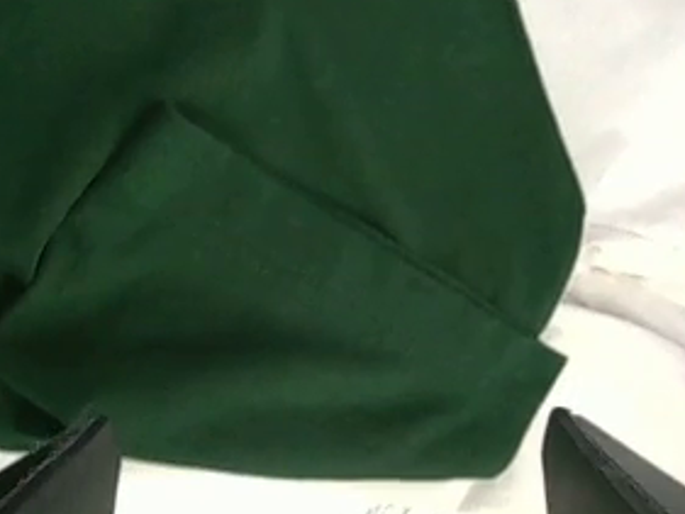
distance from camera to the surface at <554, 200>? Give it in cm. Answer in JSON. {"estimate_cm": 31.1}
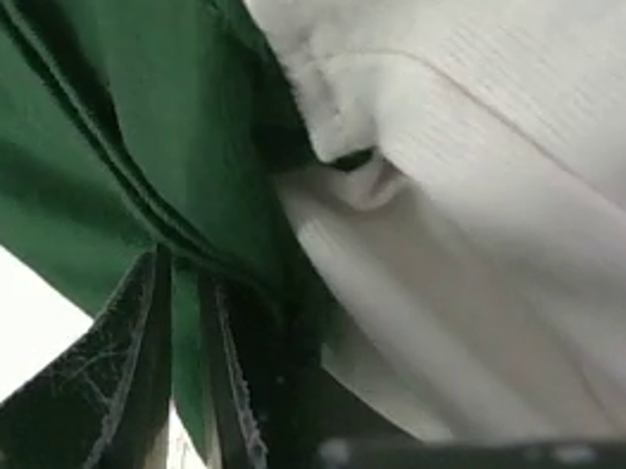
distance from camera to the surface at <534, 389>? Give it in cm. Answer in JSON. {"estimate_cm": 11.2}
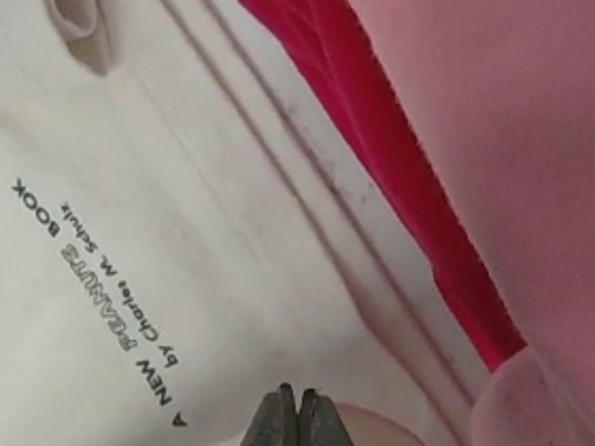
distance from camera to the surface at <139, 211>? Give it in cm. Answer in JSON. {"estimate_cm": 23.0}
